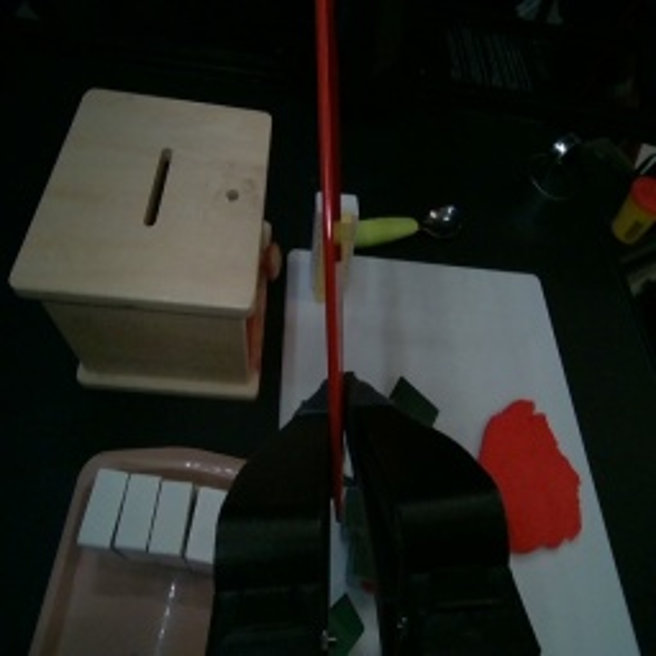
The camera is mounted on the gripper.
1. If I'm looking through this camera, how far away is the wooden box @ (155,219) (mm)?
Looking through the camera, the wooden box @ (155,219) is about 290 millimeters away.
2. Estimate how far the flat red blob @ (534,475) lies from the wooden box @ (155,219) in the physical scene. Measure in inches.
Between the wooden box @ (155,219) and the flat red blob @ (534,475), the distance is 13.4 inches.
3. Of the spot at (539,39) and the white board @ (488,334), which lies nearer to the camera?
Out of the spot at (539,39) and the white board @ (488,334), closest to the camera is the white board @ (488,334).
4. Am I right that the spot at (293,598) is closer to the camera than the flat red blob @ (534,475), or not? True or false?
True
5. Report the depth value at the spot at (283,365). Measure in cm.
Seen from the camera, the spot at (283,365) lies at a depth of 35.9 centimeters.
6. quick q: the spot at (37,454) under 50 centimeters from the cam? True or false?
True
